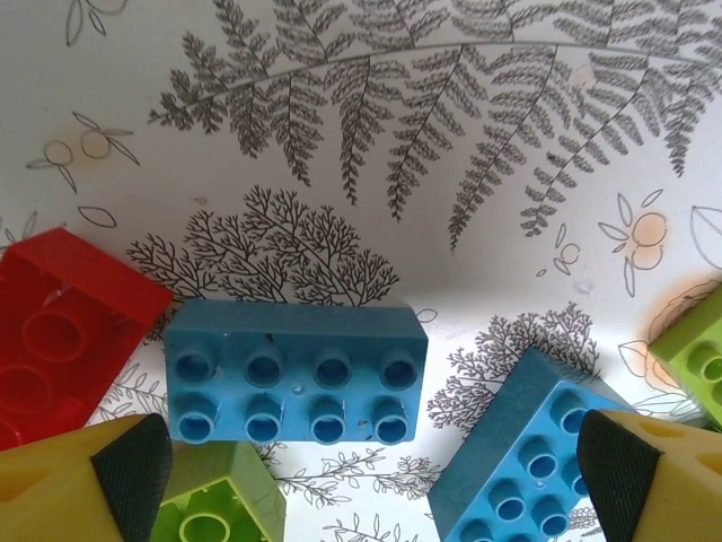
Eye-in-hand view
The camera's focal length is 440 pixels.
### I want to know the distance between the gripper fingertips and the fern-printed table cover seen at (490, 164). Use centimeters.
7.4 cm.

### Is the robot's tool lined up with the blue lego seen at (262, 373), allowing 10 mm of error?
No.

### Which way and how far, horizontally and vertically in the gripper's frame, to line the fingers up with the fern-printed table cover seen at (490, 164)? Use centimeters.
Right: 3.1 cm, then up: 4.6 cm.

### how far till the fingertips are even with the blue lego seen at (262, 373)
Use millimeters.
16 mm.

